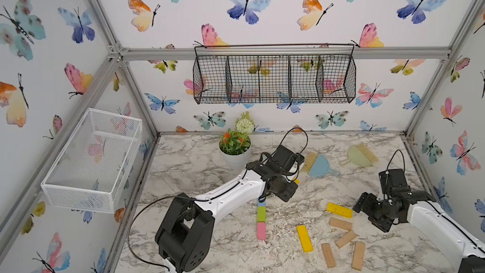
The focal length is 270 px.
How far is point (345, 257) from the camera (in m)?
0.876
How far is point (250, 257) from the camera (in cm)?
87.6
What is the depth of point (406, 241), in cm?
91.0
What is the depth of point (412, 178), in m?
1.079
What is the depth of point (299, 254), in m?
0.883
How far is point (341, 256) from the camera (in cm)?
88.0
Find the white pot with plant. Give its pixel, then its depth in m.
(234, 143), 0.972 m
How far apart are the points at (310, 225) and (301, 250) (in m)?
0.096
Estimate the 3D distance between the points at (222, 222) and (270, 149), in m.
0.391
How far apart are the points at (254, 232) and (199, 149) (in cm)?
46.5
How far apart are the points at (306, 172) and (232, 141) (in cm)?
33.7
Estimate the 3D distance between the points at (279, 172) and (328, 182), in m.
0.420
